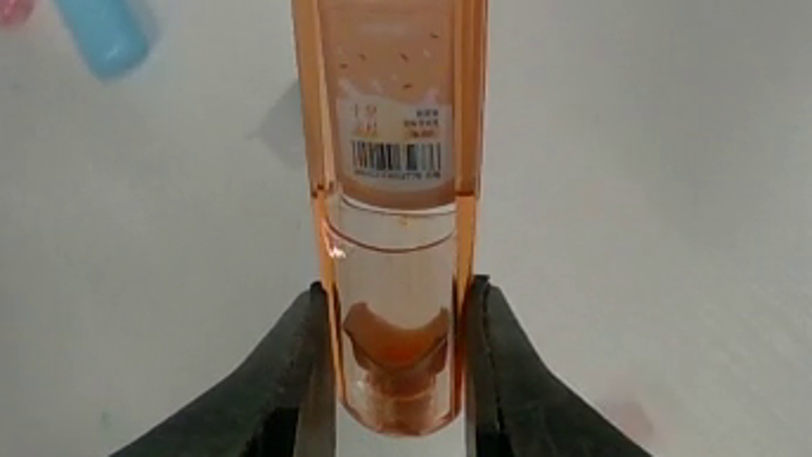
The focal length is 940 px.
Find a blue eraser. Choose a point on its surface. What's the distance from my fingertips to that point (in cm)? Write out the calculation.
Where the fingertips would meet: at (405, 308), depth ≈ 14.9 cm
Blue eraser: at (93, 1), depth ≈ 34.2 cm
Ahead = object depth - fingertip depth = 34.2 - 14.9 = 19.3 cm
Right of the fingertips ≈ -12.1 cm
Down from the fingertips ≈ -8.7 cm
Straight-line distance = sqrt(ahead^2 + right^2 + down^2) = sqrt(19.3^2 + (-12.1)^2 + (-8.7)^2) = 24.4 cm
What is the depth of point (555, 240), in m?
0.309
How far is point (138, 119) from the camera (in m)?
0.351
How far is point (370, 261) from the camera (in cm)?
14.5
